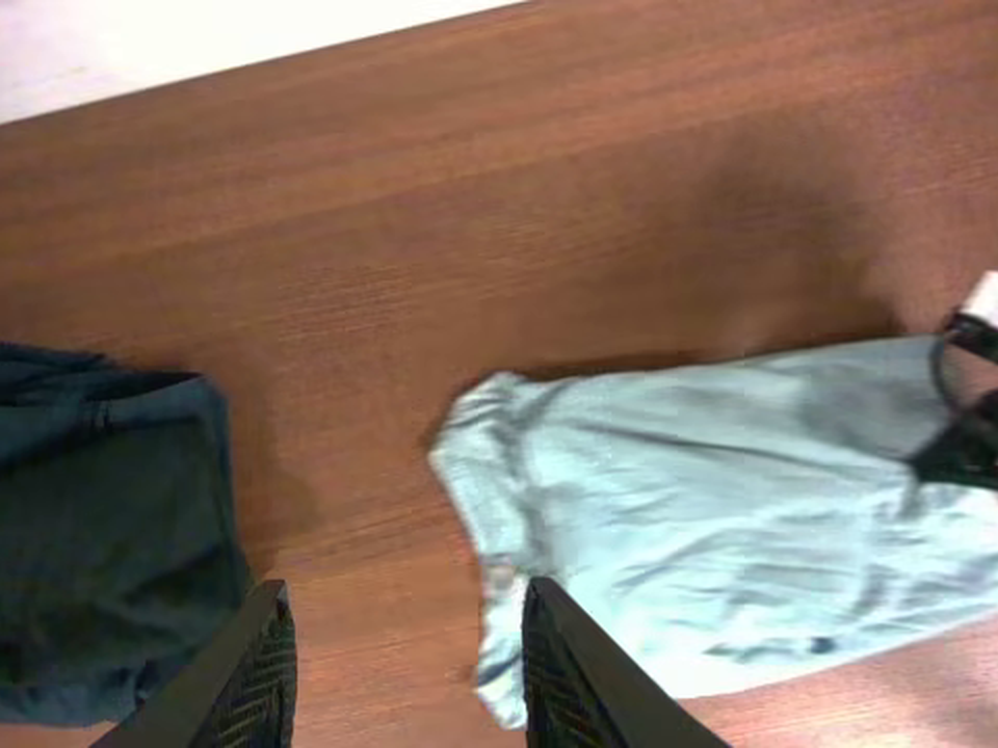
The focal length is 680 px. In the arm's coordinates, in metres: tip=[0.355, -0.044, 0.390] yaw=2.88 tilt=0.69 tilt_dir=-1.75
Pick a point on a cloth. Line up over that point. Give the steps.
Cloth: pixel (699, 489)
Spot straight below the gripper: (447, 547)
Error right in the image: about 0.178 m
Error up in the image: about 0.042 m
Image right, in the arm's axes = (cos(yaw), sin(yaw)) = (cos(2.88), sin(2.88)) = (-0.966, 0.259)
Image up, in the arm's axes = (-sin(yaw), cos(yaw)) = (-0.259, -0.966)
Move = error right * image right + error up * image up = 0.178 * (-0.966, 0.259) + 0.042 * (-0.259, -0.966) = (-0.183, 0.006) m
Target = tip + move = (0.355, -0.044) + (-0.183, 0.006) = (0.172, -0.038) m
Distance to move = sqrt((-0.183)^2 + 0.006^2) = 0.183 m
Lined up before moving (within 0.02 m)? 0.183 >= 0.02, so no
